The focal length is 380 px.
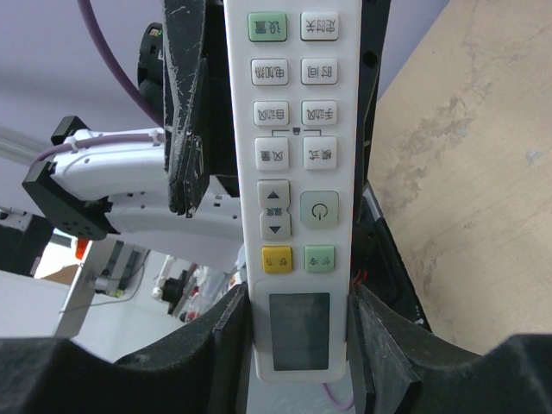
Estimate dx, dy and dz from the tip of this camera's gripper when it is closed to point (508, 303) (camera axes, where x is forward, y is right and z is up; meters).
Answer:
(0.153, 0.188, -0.054)

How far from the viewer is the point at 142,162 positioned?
0.36 m

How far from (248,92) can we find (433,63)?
1.711 feet

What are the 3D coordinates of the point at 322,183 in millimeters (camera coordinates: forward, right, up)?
(113, 14, 7)

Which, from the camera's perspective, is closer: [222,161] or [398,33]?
[222,161]

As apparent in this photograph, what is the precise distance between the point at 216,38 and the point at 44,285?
2921 millimetres

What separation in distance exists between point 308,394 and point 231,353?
0.47 metres

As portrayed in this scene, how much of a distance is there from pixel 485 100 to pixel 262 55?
0.40 m

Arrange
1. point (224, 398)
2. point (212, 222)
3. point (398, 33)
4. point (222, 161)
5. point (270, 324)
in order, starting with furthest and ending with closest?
point (398, 33)
point (212, 222)
point (222, 161)
point (270, 324)
point (224, 398)

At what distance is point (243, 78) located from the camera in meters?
0.10

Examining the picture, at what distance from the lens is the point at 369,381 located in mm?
91

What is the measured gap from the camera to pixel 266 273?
0.13 meters

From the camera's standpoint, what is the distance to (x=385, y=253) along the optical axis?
46.9 centimetres

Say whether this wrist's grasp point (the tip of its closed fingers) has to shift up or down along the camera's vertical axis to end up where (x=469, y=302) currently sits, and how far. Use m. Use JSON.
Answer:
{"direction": "down", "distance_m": 0.062}

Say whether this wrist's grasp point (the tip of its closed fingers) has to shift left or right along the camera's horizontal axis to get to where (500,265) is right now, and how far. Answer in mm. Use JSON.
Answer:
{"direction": "right", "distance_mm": 192}

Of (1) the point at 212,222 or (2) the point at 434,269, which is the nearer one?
(2) the point at 434,269

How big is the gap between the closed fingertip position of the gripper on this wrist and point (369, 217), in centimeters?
40.4

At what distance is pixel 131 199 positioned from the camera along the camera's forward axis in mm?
445

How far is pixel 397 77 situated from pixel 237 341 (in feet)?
2.00

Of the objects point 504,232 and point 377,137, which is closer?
point 504,232

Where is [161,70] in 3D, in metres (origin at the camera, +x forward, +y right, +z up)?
(0.264, -0.078, 0.094)

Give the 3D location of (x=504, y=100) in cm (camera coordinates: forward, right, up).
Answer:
(38.2, 24.5, 11.4)

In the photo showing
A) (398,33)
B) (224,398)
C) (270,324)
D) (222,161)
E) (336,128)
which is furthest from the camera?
(398,33)

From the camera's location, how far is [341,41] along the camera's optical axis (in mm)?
98

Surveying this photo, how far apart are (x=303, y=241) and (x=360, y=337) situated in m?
0.03

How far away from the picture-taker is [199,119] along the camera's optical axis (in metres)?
0.15

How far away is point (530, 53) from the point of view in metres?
0.37
